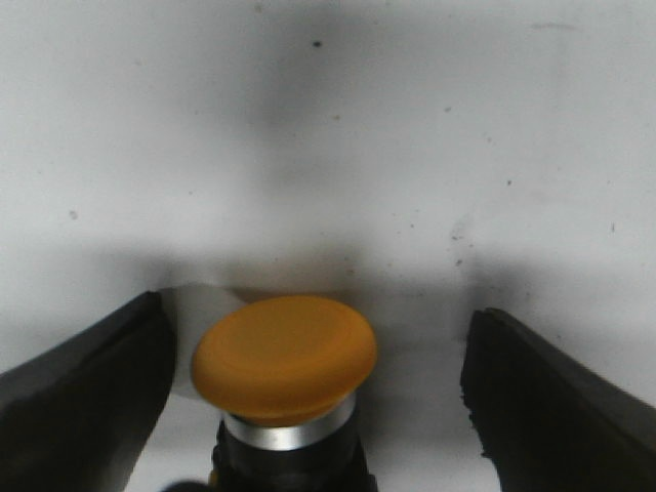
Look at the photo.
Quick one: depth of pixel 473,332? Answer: 108 mm
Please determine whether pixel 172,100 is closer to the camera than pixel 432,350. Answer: Yes
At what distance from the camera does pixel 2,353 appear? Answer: 117 mm
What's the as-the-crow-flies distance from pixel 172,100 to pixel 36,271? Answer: 49 mm
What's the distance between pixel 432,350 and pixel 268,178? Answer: 60 mm
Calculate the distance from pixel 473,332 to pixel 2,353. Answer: 107 mm
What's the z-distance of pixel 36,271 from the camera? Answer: 113 mm
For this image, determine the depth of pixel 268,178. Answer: 113 mm
